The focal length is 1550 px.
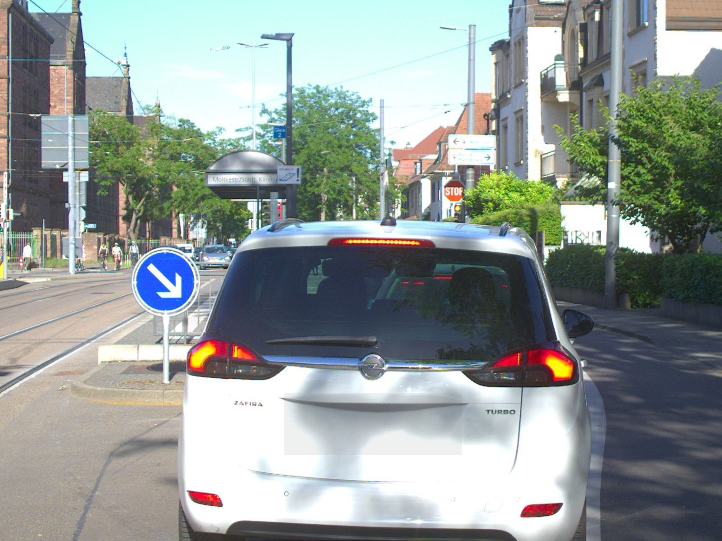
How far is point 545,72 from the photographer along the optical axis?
66806mm

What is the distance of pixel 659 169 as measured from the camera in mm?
34619

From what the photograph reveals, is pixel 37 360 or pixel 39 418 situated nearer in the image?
pixel 39 418

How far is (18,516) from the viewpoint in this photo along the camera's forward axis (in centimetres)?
867

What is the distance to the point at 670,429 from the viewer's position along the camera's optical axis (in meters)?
13.3

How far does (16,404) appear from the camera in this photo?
1464 cm

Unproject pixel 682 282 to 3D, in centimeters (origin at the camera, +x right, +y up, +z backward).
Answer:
(632, -25, -3040)

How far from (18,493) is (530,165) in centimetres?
6202

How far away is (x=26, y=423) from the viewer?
42.4 feet

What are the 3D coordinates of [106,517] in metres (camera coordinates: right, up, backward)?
(-1.41, -1.36, -8.57)

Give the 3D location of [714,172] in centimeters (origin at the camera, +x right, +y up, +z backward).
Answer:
(685, 188, -2997)

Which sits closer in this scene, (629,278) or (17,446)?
(17,446)

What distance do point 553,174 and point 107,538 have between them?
60.0m

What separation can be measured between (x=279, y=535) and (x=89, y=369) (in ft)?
40.4

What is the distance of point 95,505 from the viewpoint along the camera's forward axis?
29.3ft

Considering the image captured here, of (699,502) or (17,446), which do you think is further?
(17,446)

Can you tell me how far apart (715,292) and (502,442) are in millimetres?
22609

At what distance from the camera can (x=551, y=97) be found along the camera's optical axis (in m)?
66.8

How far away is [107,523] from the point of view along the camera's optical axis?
840cm

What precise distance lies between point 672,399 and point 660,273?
18584 millimetres

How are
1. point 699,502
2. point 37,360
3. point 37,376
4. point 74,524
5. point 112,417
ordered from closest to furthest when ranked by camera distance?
1. point 74,524
2. point 699,502
3. point 112,417
4. point 37,376
5. point 37,360

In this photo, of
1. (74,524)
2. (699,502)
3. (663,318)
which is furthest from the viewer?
(663,318)

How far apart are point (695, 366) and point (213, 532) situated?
13.9m
